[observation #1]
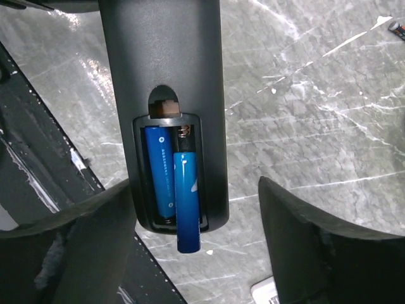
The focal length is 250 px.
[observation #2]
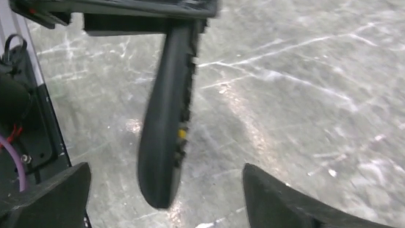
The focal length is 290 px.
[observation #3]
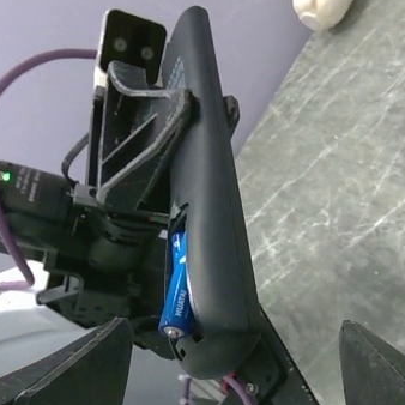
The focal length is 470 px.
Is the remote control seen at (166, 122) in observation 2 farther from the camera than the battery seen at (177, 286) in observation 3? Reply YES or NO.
NO
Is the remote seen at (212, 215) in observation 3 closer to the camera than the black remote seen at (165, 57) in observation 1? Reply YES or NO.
NO
